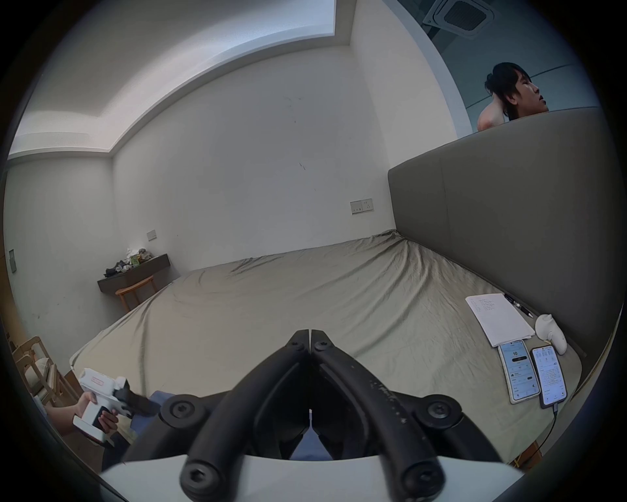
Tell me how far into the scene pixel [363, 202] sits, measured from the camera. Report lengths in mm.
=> 1390
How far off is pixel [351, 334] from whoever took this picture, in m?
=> 0.459
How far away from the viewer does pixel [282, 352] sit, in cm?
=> 8.0
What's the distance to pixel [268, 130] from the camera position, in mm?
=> 1273
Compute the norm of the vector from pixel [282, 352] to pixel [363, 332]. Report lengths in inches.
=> 17.2
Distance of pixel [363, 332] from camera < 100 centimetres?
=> yes
